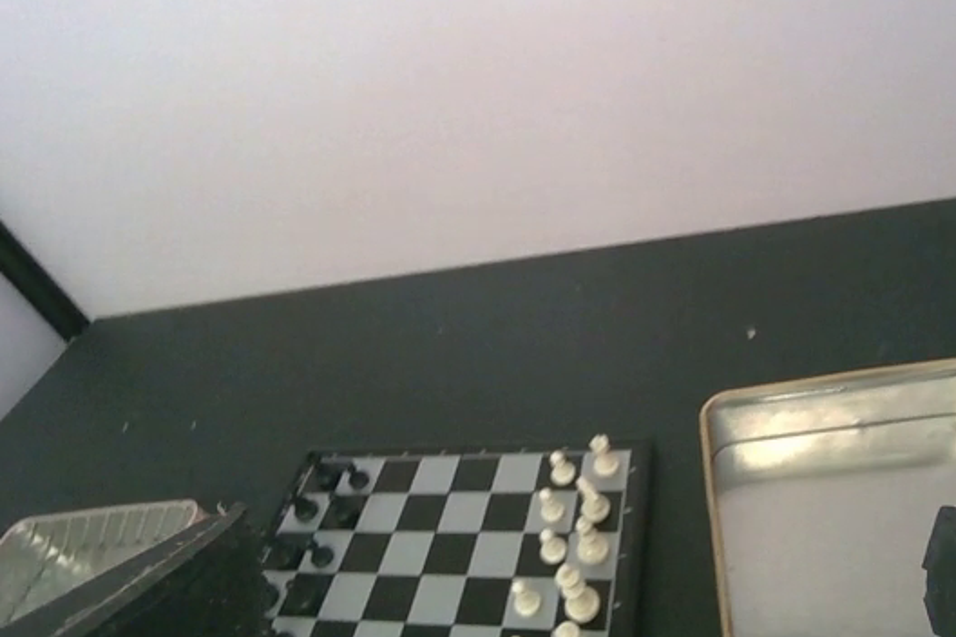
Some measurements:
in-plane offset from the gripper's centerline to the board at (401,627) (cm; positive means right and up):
[-11.1, -29.3]
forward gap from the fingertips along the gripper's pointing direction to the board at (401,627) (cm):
22.7
